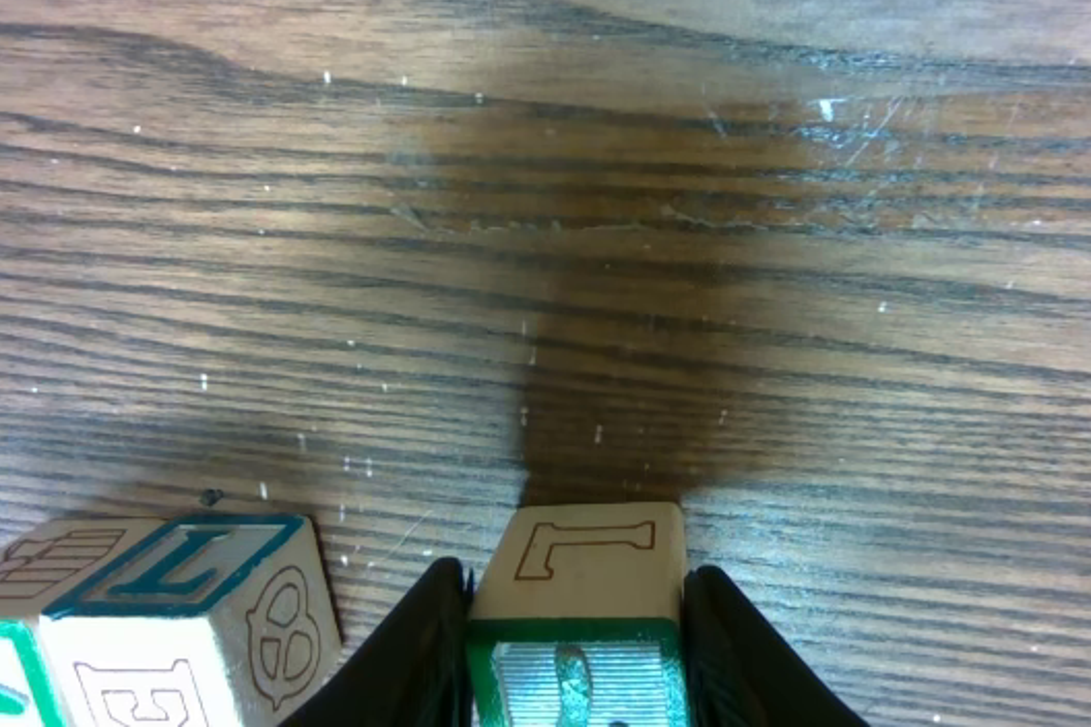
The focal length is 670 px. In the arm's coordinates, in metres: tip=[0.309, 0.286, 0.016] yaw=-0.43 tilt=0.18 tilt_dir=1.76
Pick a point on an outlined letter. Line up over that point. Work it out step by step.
Outlined letter: at (585, 546)
Spot straight below the gripper: (596, 598)
Offset right in the image ~ -0.002 m
Offset up in the image ~ 0.005 m
Image right, in the arm's axes = (cos(yaw), sin(yaw)) = (cos(-0.43), sin(-0.43)) = (0.909, -0.417)
Image up, in the arm's axes = (-sin(yaw), cos(yaw)) = (0.417, 0.909)
Move = offset right * image right + offset up * image up = -0.002 * (0.909, -0.417) + 0.005 * (0.417, 0.909) = (0.000, 0.005) m
Goal = tip + move = (0.309, 0.286) + (0.000, 0.005) = (0.309, 0.291) m
Distance to move = sqrt(0.000**2 + 0.005**2) = 0.005 m
Lined up already (within 0.02 m)? 0.005 < 0.02, so yes
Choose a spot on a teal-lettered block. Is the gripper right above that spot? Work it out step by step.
Teal-lettered block: at (172, 585)
Spot straight below the gripper: (596, 598)
Offset right in the image ~ -0.068 m
Offset up in the image ~ -0.006 m
Image right, in the arm's axes = (cos(yaw), sin(yaw)) = (cos(-0.43), sin(-0.43)) = (0.909, -0.417)
Image up, in the arm's axes = (-sin(yaw), cos(yaw)) = (0.417, 0.909)
Move = offset right * image right + offset up * image up = -0.068 * (0.909, -0.417) + (-0.006) * (0.417, 0.909) = (-0.064, 0.023) m
Goal = tip + move = (0.309, 0.286) + (-0.064, 0.023) = (0.245, 0.309) m
Distance to move = sqrt((-0.064)**2 + 0.023**2) = 0.068 m
Lined up (within 0.02 m)? 0.068 >= 0.02, so no
